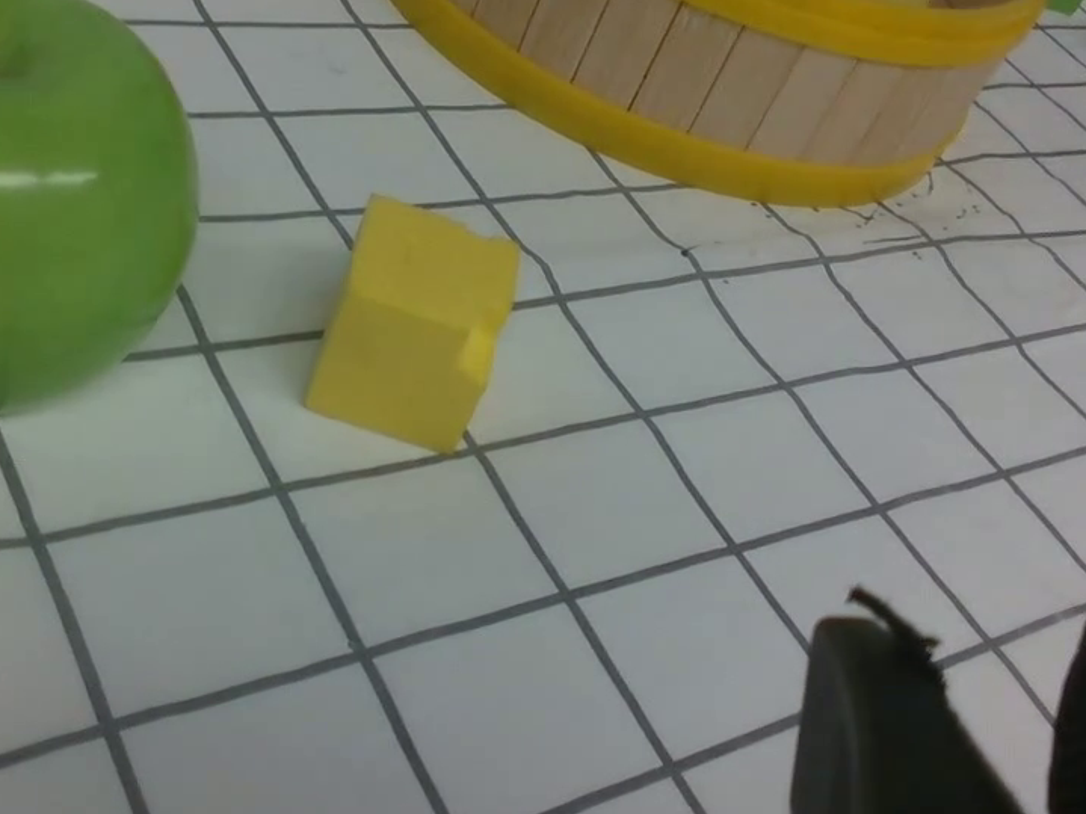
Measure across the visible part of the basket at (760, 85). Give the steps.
True span ≈ 18.8 cm
Edges: (401, 10), (1039, 10)
Span in the image = 1039 - 401 = 638 px
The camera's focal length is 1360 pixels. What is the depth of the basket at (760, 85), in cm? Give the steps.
Distance from the camera = focal length × true span / span in the image = 1360 × 18.8 / 638 = 40.1 cm
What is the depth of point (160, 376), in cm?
27.6
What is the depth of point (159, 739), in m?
0.222
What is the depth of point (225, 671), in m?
0.235
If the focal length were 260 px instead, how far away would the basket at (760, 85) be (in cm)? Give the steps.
Distance from the camera = focal length × true span / span in the image = 260 × 18.8 / 638 = 7.7 cm
